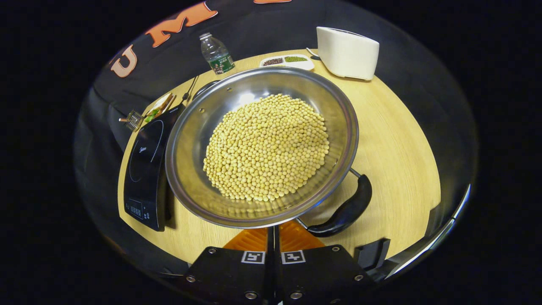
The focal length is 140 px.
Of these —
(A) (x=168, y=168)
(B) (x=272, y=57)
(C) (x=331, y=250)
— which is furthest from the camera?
(B) (x=272, y=57)

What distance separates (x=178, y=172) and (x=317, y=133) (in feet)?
0.662

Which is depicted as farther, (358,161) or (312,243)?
(358,161)

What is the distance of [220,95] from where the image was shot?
0.201 m

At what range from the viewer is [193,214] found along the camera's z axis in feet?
0.612

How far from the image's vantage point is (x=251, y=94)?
0.211 meters

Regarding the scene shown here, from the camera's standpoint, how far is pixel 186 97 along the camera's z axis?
0.338 m

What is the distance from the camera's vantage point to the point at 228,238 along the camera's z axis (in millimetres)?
160

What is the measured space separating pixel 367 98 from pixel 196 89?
522 millimetres

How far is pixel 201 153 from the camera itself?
20.0 cm

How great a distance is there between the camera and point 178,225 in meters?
0.181

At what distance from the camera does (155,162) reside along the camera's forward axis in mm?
194

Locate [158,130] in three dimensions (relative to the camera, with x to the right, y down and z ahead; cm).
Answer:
(-27.6, -7.1, 23.8)

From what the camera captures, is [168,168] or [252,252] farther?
[168,168]

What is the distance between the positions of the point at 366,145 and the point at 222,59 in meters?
0.364

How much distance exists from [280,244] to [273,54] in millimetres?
637

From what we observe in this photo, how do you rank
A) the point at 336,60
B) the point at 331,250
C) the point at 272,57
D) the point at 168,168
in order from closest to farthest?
the point at 331,250, the point at 168,168, the point at 336,60, the point at 272,57

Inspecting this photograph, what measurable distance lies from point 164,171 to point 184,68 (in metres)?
0.618

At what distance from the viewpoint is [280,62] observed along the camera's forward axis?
0.326 m

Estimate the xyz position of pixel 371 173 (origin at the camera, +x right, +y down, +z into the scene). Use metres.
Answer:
(0.141, 0.029, 0.154)

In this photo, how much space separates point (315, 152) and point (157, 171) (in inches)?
10.71

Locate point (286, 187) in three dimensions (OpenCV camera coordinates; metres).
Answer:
(0.017, 0.043, 0.155)

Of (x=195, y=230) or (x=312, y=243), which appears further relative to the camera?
(x=195, y=230)
